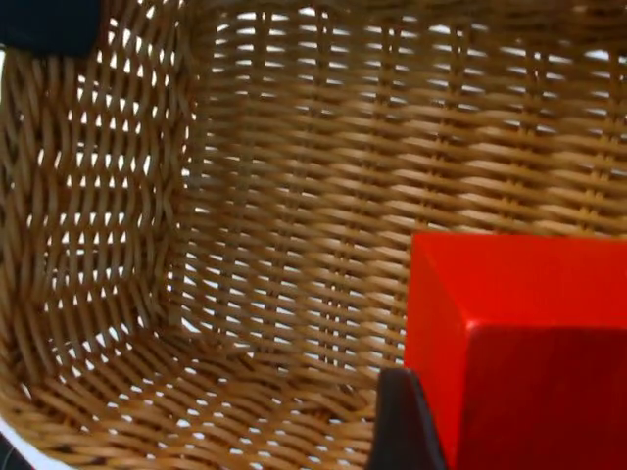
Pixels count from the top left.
Operator: I want the one farther from the camera, point (393, 454) or point (38, 45).
Robot: point (38, 45)
Operator: Camera-to-point (406, 401) range in cm? Leave out the unit.
Robot: 10.2
Operator: Along the viewing direction, how far away is point (404, 372) in cm? Leave out the unit.
Robot: 11.5
Operator: Give me the depth of point (393, 306). Report lengths in cm. Leave out the unit.
Robot: 24.1
Operator: What's the camera's distance to point (60, 53) in cm? Leave out the unit.
Robot: 19.2
Operator: How much distance lies between point (60, 53) and point (404, 372), point to point in cm? Leave out the unit.
Robot: 15.2
Operator: Point (38, 45) is how far from point (406, 401) in cm? Leave out the unit.
Robot: 15.4
